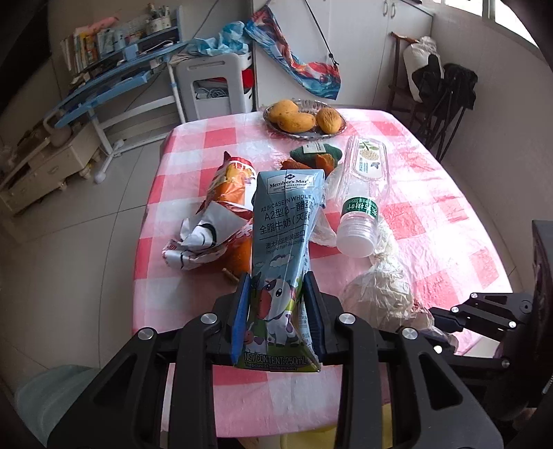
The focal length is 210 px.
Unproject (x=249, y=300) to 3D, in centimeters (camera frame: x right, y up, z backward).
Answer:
(-1.3, -3.9, -10.4)

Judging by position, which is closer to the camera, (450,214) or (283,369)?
(283,369)

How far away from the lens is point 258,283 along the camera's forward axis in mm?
107

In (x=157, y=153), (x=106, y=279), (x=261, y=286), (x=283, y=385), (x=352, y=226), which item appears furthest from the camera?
(x=157, y=153)

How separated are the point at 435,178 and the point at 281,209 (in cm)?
32.9

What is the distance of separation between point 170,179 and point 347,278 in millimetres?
268

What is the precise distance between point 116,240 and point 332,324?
3.124 feet

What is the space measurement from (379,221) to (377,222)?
0.117ft

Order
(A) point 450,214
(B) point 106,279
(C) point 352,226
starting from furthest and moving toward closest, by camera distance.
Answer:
(B) point 106,279 > (A) point 450,214 > (C) point 352,226

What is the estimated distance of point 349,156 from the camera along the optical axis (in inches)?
9.01

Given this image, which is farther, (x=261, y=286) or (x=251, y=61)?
(x=251, y=61)

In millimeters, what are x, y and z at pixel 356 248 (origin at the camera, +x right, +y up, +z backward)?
(76, -22, -189)

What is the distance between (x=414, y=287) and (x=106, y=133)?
1.78 meters

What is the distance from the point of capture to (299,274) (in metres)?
0.10

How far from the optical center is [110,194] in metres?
0.88

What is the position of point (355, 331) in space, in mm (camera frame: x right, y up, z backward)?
(30, -40, -68)

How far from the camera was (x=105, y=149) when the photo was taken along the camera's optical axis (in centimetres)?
101.6

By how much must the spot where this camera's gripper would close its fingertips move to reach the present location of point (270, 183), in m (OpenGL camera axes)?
(-0.003, 0.061, -0.004)

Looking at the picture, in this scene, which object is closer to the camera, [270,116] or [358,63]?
[270,116]

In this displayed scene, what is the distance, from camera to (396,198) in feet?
0.86

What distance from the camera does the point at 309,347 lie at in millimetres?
85

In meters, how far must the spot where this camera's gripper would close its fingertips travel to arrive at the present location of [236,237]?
0.07

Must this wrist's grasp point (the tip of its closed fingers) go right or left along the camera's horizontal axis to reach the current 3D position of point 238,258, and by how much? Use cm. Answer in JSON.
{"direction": "left", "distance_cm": 3.2}

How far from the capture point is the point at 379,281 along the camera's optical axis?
0.482 feet

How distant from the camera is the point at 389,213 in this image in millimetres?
247

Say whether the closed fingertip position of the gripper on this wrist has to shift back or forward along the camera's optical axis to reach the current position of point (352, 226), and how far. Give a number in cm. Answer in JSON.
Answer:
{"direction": "forward", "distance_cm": 5.3}

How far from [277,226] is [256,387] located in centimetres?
13.7
